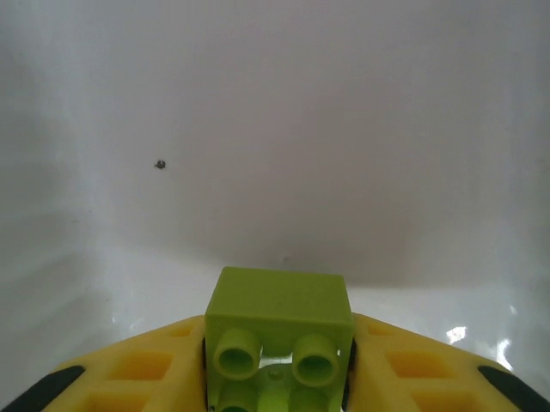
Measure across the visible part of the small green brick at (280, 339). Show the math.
Actual size ≈ 3.1 cm
Edges: (205, 339), (351, 339)
Size in the image = 351 − 205 = 146 px
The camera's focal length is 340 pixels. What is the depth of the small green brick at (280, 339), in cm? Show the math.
Depth = focal length × actual size ÷ size in the image = 340 × 3.1 ÷ 146 = 7.2 cm
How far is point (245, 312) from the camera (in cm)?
7.1
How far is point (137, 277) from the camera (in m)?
0.117
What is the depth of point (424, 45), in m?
0.085
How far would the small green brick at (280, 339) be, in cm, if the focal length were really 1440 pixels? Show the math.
Depth = focal length × actual size ÷ size in the image = 1440 × 3.1 ÷ 146 = 30.6 cm
